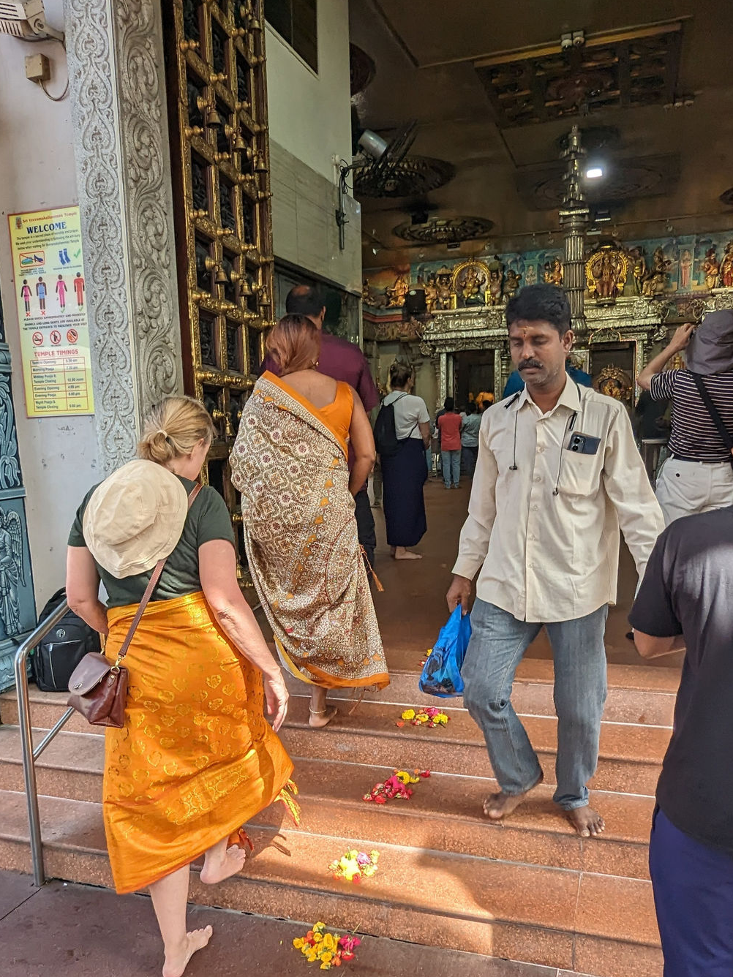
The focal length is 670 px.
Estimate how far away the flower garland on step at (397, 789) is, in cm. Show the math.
Endpoints: (363, 800), (430, 771)
Actual span ~ 28.7 cm
Apparent span = sqrt((430 - 363)**2 + (800 - 771)**2) = 73 px
Distance from the camera = focal length * actual span / apparent span = 670 * 28.7 / 73 = 263.4 cm
